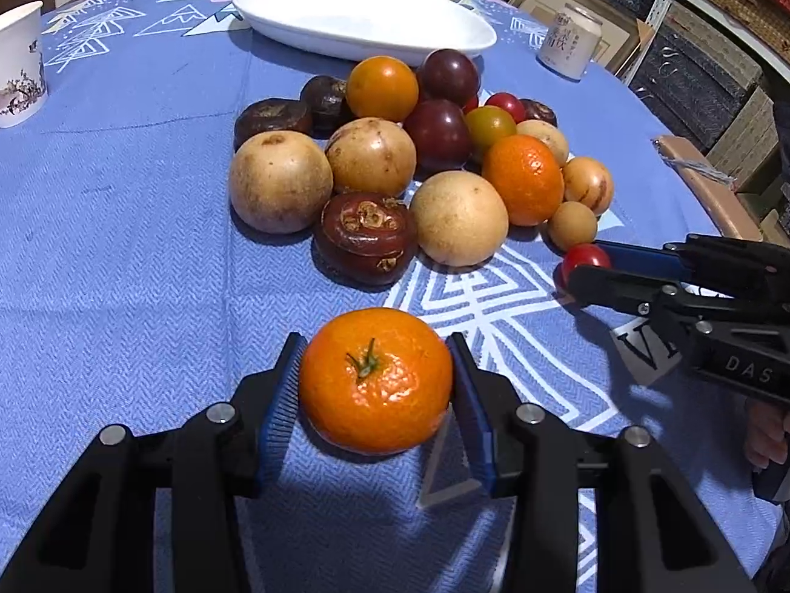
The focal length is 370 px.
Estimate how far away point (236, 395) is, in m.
0.084
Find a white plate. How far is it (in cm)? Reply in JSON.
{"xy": [348, 17], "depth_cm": 33.8}
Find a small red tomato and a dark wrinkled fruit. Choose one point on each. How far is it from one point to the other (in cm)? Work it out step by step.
Small red tomato: pixel (586, 252), depth ≈ 16.0 cm
Dark wrinkled fruit: pixel (365, 236), depth ≈ 14.2 cm
Gap in the image plane ≈ 10.7 cm
Depth gap = 16.0 − 14.2 = 1.8 cm
Distance = √(gap in the image plane² + depth gap²) = √(10.7² + 1.8²) = 10.9 cm
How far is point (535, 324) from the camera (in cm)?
15.4
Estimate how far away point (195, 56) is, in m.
0.252
